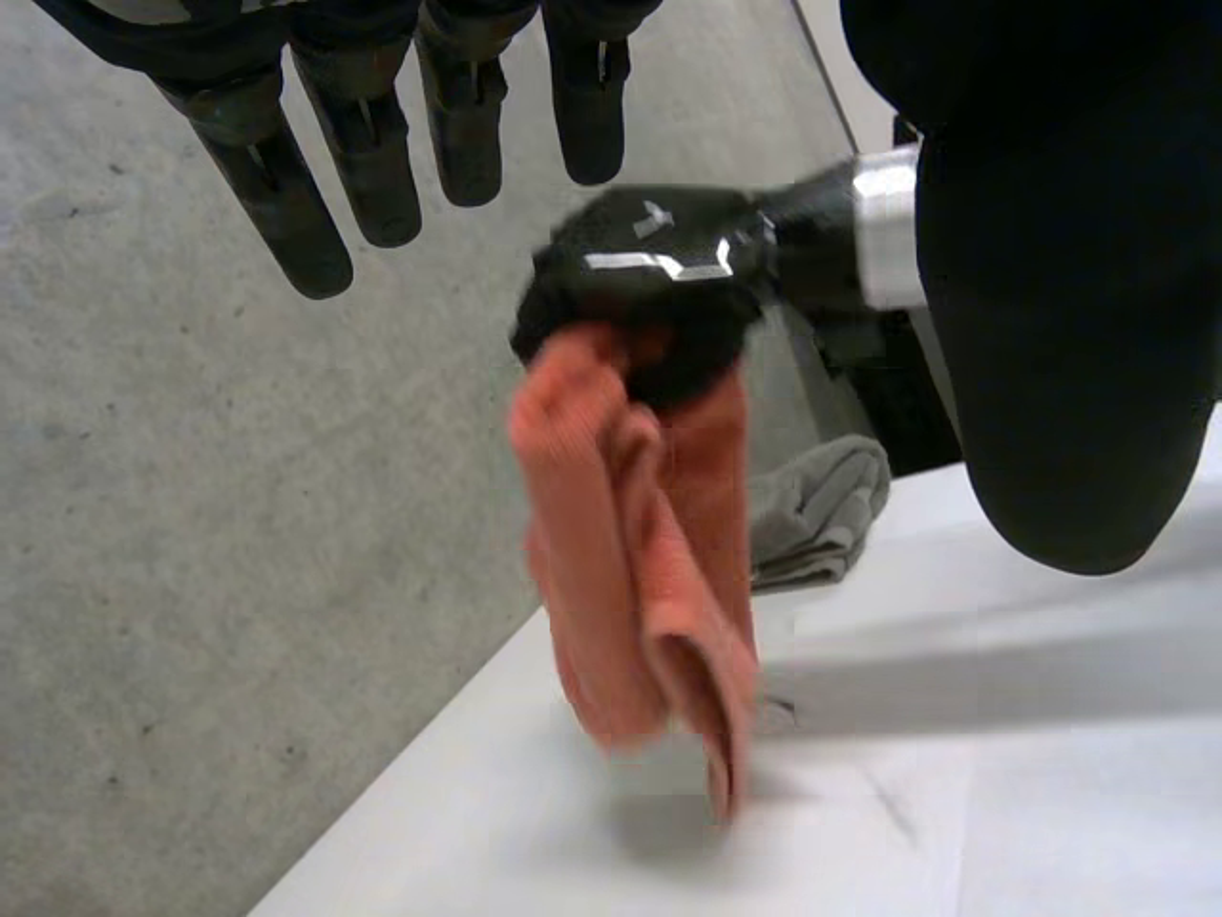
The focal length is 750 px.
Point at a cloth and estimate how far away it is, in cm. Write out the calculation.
Location: (816, 505)
Endpoints: (817, 448), (822, 582)
Size in pixels = √((822 - 817)² + (582 - 448)²) = 134 px
Real size ≈ 11.7 cm
Distance from the camera = focal length · real size / size in pixels = 750 · 11.7 / 134 = 65.5 cm
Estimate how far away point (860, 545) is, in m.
0.641
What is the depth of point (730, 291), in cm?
31.5
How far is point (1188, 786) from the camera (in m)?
0.316
